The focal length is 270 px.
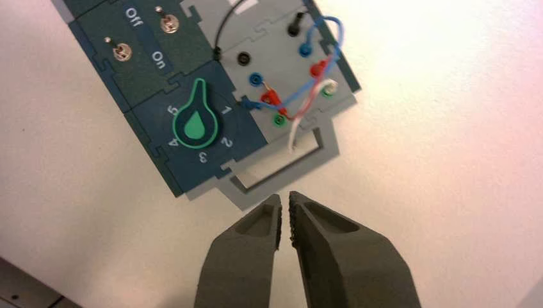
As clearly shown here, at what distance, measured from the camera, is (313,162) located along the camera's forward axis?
278 millimetres

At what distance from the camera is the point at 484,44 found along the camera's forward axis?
355 mm

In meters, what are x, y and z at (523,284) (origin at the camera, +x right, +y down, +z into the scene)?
(0.362, 0.189, 0.388)

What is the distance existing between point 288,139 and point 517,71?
335 millimetres

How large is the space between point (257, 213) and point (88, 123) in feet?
1.136

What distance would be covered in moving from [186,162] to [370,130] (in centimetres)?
23.8

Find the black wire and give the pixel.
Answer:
(217, 53)

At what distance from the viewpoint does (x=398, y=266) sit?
0.233 feet

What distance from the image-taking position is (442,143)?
0.367 meters

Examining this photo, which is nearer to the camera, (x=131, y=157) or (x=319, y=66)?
(x=319, y=66)

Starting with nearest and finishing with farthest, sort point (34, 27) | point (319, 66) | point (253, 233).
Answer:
point (253, 233), point (319, 66), point (34, 27)

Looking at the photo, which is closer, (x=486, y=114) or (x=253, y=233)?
(x=253, y=233)

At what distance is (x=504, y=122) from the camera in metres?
0.366

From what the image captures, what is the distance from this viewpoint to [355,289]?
6.9 centimetres

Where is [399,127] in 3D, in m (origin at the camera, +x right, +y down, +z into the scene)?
(0.173, -0.034, 0.363)

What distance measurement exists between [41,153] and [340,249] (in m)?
0.428

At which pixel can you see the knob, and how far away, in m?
[196, 125], 0.252 m

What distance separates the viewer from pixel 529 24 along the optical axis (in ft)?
1.159

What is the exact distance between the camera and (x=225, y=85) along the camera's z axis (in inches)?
10.62
